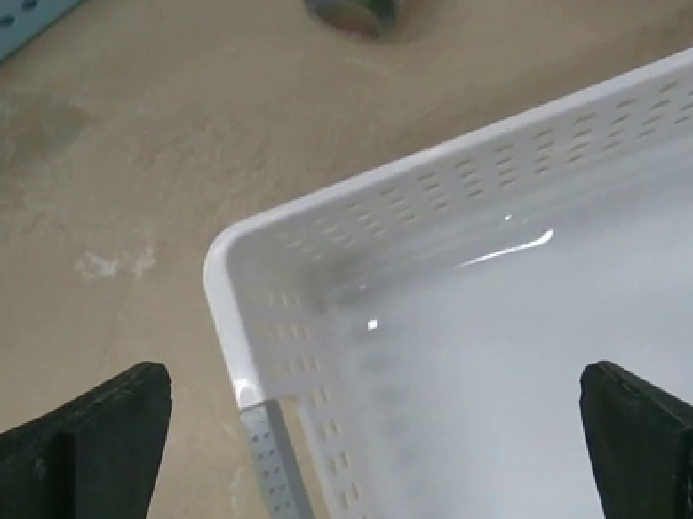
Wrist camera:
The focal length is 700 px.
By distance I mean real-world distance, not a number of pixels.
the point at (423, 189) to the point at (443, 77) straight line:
82 mm.
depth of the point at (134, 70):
371 mm.
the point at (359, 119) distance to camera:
339 mm.
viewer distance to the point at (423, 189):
276 mm.
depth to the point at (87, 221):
367 mm.
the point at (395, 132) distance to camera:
334 mm.
